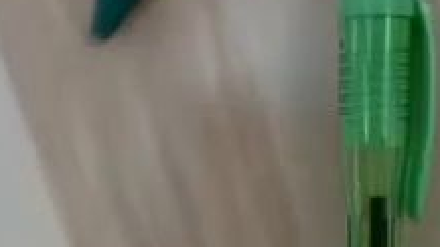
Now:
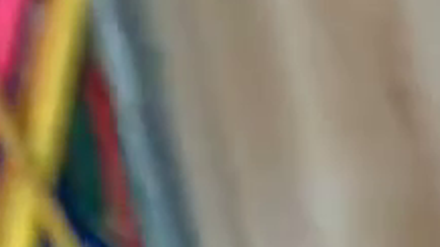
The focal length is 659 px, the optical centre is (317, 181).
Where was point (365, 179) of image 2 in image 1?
out of view
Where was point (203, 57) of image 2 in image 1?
out of view
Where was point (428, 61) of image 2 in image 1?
out of view
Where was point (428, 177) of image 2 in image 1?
out of view
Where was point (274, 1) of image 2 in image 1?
out of view
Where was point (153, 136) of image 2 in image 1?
out of view
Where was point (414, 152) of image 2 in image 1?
out of view
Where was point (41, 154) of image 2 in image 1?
out of view
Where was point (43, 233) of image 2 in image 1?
out of view
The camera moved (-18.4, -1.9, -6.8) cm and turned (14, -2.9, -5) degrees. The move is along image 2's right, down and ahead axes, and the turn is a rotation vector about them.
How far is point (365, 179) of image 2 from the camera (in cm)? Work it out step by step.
Match in image 1: out of view, so can't triangulate
Estimated depth ≈ 22.8 cm
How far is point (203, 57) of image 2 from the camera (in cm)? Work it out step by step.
Match in image 1: out of view, so can't triangulate
Estimated depth ≈ 24.5 cm
